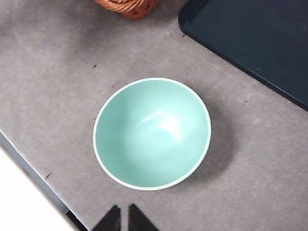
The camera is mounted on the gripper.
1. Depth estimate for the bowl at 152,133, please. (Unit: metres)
0.38m
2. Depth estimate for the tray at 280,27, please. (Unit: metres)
0.37m
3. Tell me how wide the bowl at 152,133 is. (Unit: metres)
0.13m
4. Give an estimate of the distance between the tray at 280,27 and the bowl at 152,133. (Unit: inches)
8in
